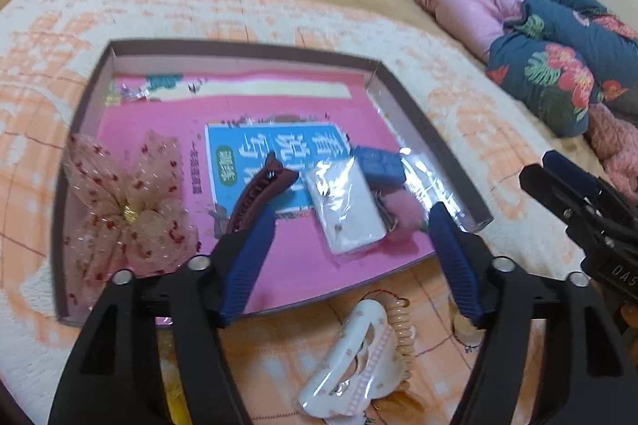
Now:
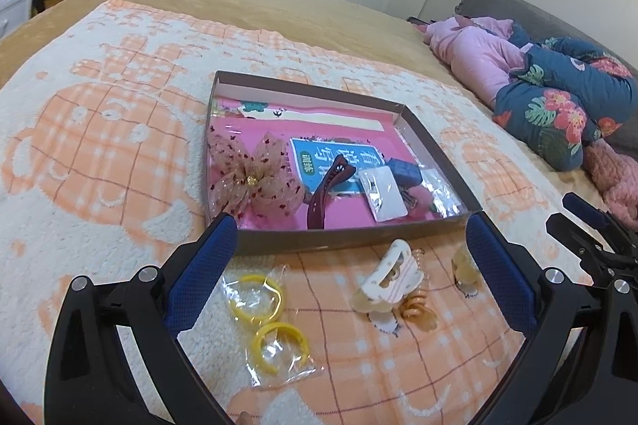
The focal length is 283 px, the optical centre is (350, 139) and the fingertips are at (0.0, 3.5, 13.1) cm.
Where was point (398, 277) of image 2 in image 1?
[364, 368]
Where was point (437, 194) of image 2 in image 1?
[429, 198]
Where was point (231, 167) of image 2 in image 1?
[97, 198]
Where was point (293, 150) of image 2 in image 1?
[207, 147]
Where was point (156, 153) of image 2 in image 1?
[30, 178]
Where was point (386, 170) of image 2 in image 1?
[350, 165]
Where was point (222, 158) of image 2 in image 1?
[86, 184]
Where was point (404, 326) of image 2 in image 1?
[377, 420]
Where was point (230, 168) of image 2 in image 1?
[96, 200]
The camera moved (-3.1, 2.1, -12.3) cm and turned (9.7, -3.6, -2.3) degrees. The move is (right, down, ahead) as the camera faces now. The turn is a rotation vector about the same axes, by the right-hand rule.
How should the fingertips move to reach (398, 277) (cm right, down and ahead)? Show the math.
Match in image 1: (364, 368)
Lens distortion: too large to triangulate
Depth by eye ≈ 20.9 cm
Right of the camera ≈ 3.9 cm
Down from the camera ≈ 11.3 cm
Offset = (right, down, depth) - fingertips = (3.9, 11.3, 20.9) - (0.0, 3.5, 13.1) = (3.9, 7.8, 7.8) cm
If I closed now, would that point be between the fingertips? no
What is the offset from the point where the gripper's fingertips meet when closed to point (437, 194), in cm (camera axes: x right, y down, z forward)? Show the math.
Match in image 1: (429, 198)
Lens distortion: small
Without the rotation = (429, 198) rotated by (-9.7, 3.6, 2.3) degrees = (450, 256)
Disparity in y = 256 - 194 = 62 px
Pixels from centre = 256 - 139 = 117 px
Depth = (focal length × move down - pixels from centre × move ahead) / disparity = (283 × 2.1 - 117 × (-12.3)) / 62 = (594.3 - (-1439.1)) / 62 = 2033.4 / 62 = 32.8 cm
Right of the camera ≈ 10.6 cm
Down from the camera ≈ 6.8 cm
Offset = (right, down, depth) - fingertips = (10.6, 6.8, 32.8) - (0.0, 3.5, 13.1) = (10.6, 3.3, 19.7) cm
If I closed now, would that point be between the fingertips? no
